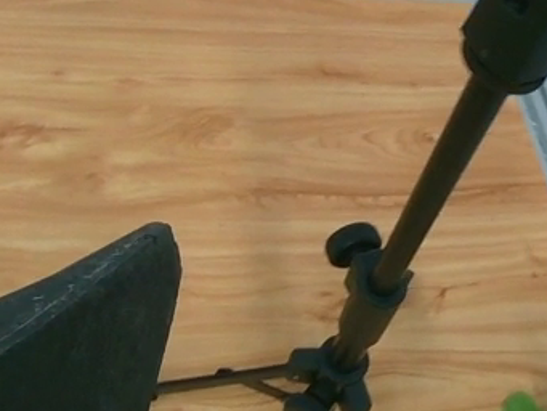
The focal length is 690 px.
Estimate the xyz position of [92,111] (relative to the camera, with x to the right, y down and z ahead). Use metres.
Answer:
(-0.118, -0.063, 0.475)

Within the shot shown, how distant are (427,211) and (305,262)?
0.766 ft

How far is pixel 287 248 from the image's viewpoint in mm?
434

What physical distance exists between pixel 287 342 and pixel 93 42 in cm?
26.1

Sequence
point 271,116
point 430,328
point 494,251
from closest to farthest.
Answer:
1. point 430,328
2. point 494,251
3. point 271,116

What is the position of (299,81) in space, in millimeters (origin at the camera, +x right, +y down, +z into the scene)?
(20, -93, 509)

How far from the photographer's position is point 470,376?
0.399m

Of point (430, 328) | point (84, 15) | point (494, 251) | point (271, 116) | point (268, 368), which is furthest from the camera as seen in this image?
point (84, 15)

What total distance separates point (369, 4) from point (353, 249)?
365mm

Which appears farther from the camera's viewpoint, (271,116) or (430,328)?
(271,116)

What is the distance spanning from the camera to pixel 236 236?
43.4cm

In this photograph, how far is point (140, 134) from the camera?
46.9 cm

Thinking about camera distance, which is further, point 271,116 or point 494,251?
point 271,116

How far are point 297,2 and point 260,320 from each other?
0.277 meters

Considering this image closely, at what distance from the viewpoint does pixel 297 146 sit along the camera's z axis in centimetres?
47.6

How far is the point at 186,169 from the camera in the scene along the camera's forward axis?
1.499ft

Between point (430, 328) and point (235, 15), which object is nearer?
point (430, 328)

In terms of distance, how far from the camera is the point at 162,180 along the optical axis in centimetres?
45.1

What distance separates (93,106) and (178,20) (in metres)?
0.103

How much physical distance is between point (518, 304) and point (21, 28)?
0.391 m

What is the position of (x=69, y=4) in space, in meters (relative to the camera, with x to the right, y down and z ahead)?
(-0.148, -0.150, 0.525)

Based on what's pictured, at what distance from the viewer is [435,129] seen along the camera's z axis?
0.499 metres

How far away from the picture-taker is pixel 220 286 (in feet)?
1.363
